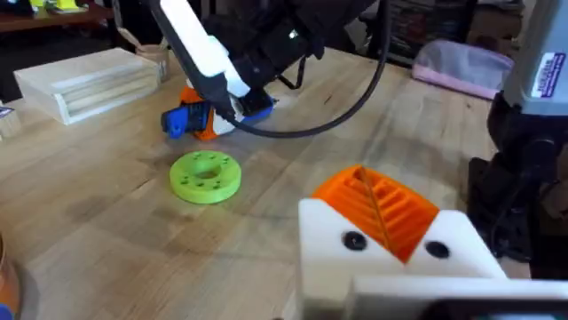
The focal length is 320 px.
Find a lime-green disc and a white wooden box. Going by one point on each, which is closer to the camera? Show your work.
Lime-green disc: at (206, 170), depth ≈ 42.9 cm
White wooden box: at (75, 87), depth ≈ 49.9 cm
Compare the depths: 42.9 < 49.9
Closer to the camera: lime-green disc
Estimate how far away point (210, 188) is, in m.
0.385
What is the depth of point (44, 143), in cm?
45.1
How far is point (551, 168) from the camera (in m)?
0.357
